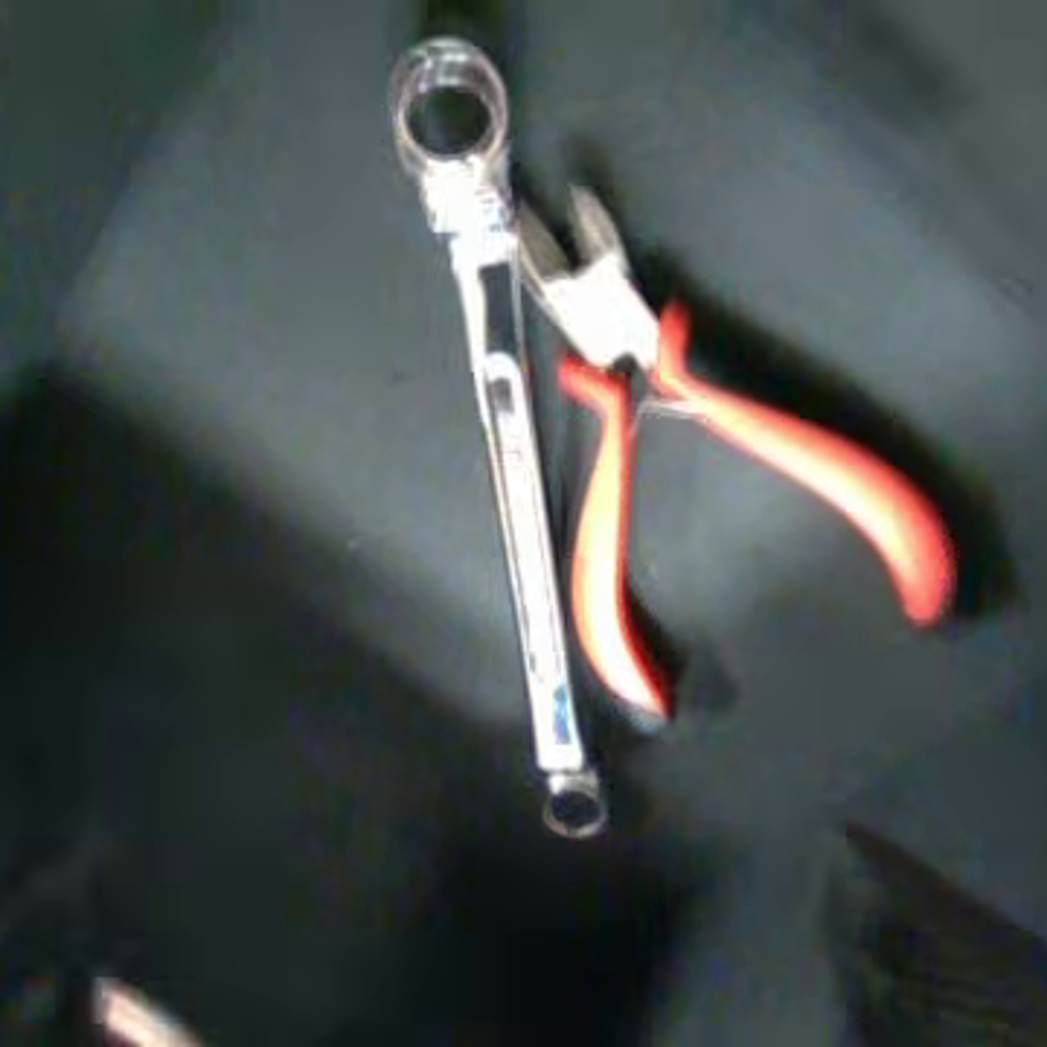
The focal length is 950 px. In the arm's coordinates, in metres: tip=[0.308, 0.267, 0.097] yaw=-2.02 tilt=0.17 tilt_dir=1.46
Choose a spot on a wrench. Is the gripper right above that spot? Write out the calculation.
Wrench: pixel (510, 463)
Going straight down, the gripper lands at: (553, 455)
Gap right in the picture: about -0.008 m
Gap up in the picture: about -0.002 m
Picture right, in the arm's axes = (cos(yaw), sin(yaw)) = (cos(-2.02), sin(-2.02)) = (-0.434, -0.901)
Picture up, in the arm's axes = (-sin(yaw), cos(yaw)) = (0.901, -0.434)
Move = gap right * picture right + gap up * picture up = -0.008 * (-0.434, -0.901) + (-0.002) * (0.901, -0.434) = (0.002, 0.008) m
Goal = tip + move = (0.308, 0.267) + (0.002, 0.008) = (0.310, 0.275) m
Distance to move = sqrt(0.002^2 + 0.008^2) = 0.008 m
Lined up (within 0.02 m)? 0.008 < 0.02, so yes
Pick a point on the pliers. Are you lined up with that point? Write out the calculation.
Pliers: pixel (766, 440)
Going straight down, the gripper lands at: (553, 455)
Gap right in the picture: about 0.038 m
Gap up in the picture: about 0.009 m
Picture right, in the arm's axes = (cos(yaw), sin(yaw)) = (cos(-2.02), sin(-2.02)) = (-0.434, -0.901)
Picture up, in the arm's axes = (-sin(yaw), cos(yaw)) = (0.901, -0.434)
Move = gap right * picture right + gap up * picture up = 0.038 * (-0.434, -0.901) + 0.009 * (0.901, -0.434) = (-0.008, -0.038) m
Goal = tip + move = (0.308, 0.267) + (-0.008, -0.038) = (0.300, 0.229) m
Distance to move = sqrt((-0.008)^2 + (-0.038)^2) = 0.039 m
Lined up (within 0.02 m)? 0.039 >= 0.02, so no
